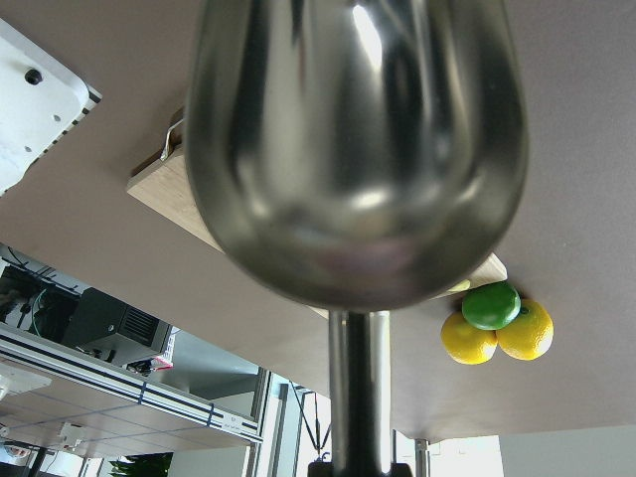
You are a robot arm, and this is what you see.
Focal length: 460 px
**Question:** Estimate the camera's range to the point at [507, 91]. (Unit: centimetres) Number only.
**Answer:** 16

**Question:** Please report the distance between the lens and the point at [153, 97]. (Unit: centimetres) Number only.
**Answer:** 37

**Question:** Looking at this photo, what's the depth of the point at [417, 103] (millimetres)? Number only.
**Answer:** 119

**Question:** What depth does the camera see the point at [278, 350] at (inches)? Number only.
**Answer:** 30

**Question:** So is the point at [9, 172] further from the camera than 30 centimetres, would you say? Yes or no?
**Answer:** Yes.

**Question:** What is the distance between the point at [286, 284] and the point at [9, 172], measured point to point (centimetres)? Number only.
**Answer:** 41

